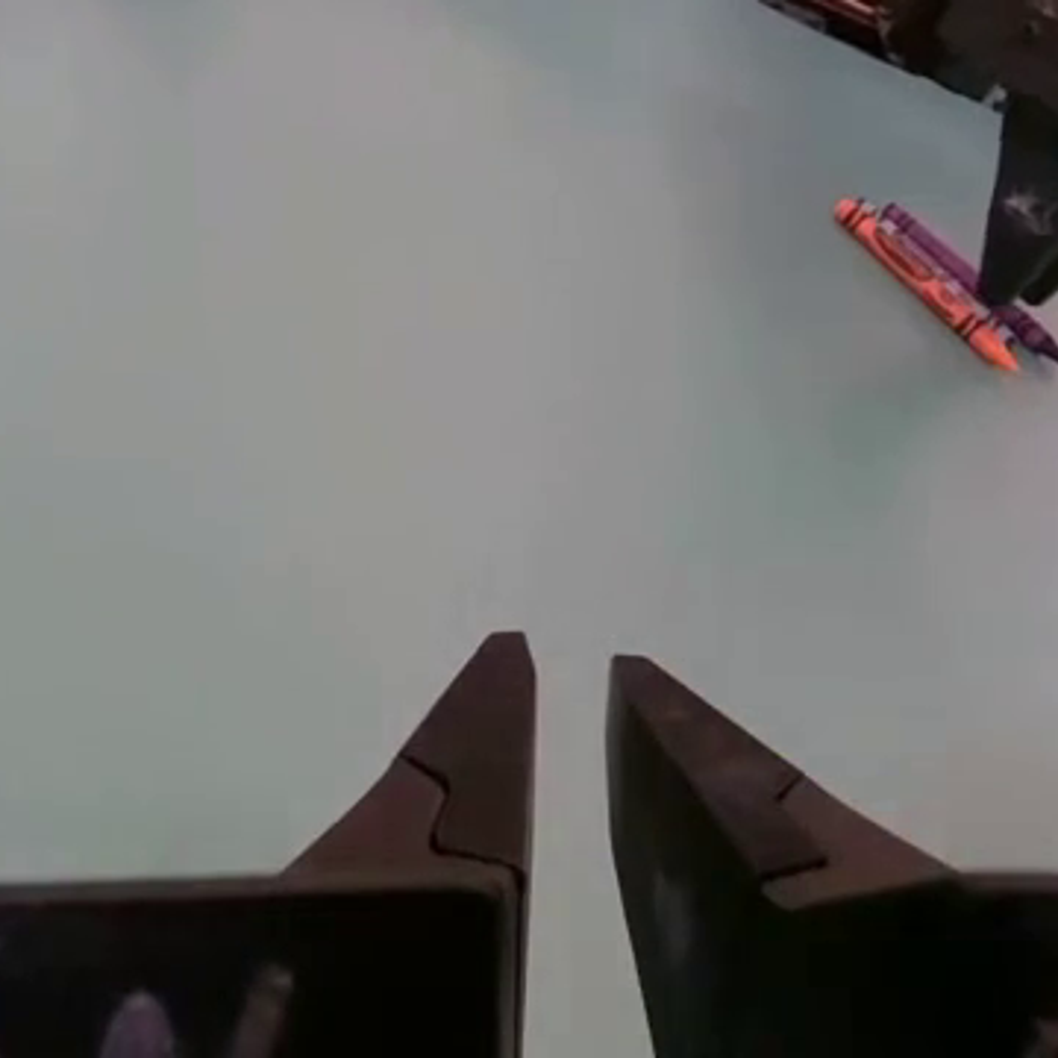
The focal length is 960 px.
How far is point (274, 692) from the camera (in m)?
0.18
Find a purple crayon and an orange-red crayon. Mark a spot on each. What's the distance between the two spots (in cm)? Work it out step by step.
Purple crayon: pixel (1053, 354), depth ~ 34.0 cm
Orange-red crayon: pixel (924, 277), depth ~ 34.0 cm
Gap in the image plane ~ 5.4 cm
Depth gap = 34.0 - 34.0 = 0.0 cm
Straight-line distance = sqrt(gap in the image plane**2 + depth gap**2) = sqrt(5.4**2 + 0.0**2) = 5.4 cm
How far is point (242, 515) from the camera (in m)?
0.20
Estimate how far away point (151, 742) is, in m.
0.17
